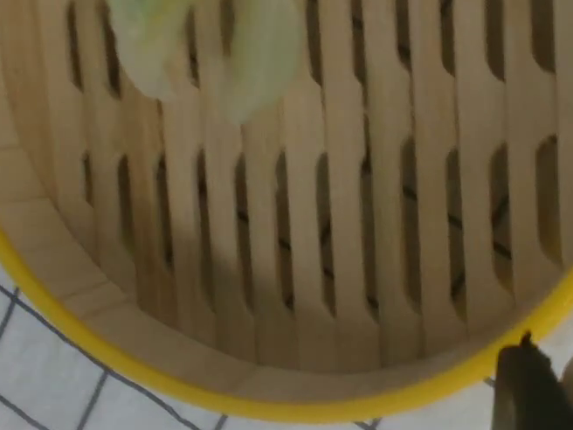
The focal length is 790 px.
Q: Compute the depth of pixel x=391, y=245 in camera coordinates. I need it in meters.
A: 0.253
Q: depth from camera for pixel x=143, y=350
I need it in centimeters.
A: 25.4
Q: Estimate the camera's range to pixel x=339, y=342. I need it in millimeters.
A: 261
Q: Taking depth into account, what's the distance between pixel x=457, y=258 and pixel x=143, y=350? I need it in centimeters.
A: 10.4
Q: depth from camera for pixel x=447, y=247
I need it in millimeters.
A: 247
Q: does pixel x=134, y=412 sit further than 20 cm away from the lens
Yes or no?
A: Yes.
